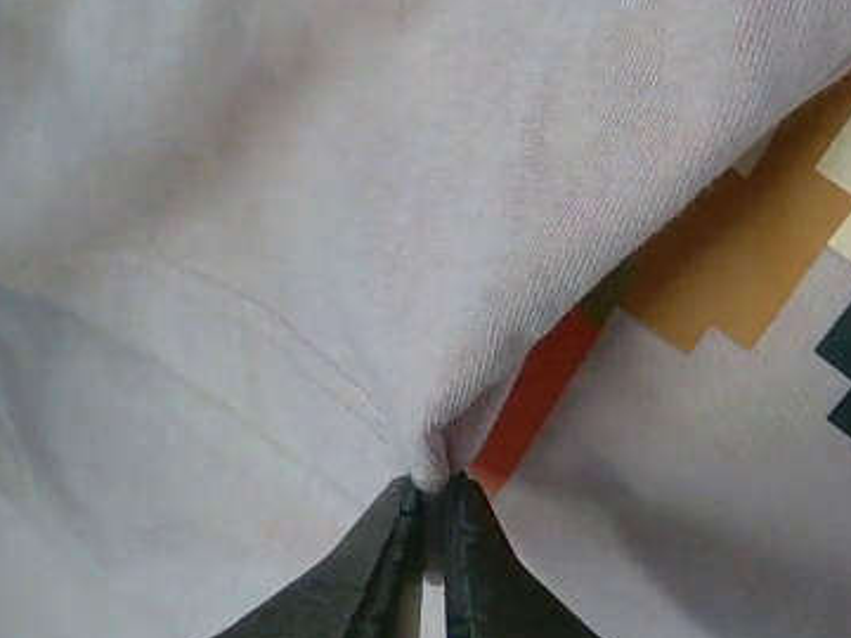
Operator: Along the gripper's forward direction, how far do the fingertips have left to the t-shirt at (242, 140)?
Robot: 6.5 cm
Operator: What side-to-side motion aligns the claw with the t-shirt?
Robot: 3.8 cm to the left
